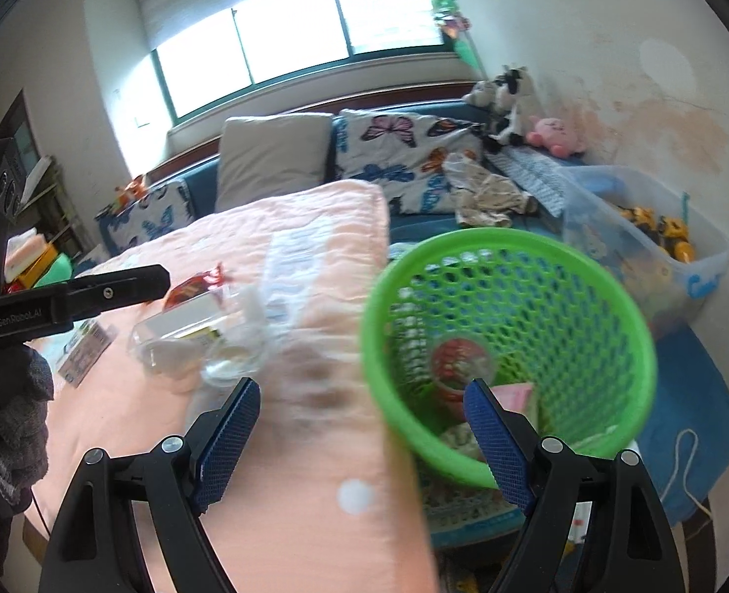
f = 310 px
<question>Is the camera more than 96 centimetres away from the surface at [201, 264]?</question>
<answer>No.</answer>
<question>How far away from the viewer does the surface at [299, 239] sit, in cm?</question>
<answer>The camera is 42.8 centimetres from the surface at [299, 239].</answer>
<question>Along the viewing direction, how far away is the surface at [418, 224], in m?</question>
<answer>That's 0.982 metres.</answer>
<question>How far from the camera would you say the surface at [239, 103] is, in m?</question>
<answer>1.563 metres or so.</answer>
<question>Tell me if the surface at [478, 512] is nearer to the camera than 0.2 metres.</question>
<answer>No.</answer>
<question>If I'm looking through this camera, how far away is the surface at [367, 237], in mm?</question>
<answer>About 385 millimetres.</answer>
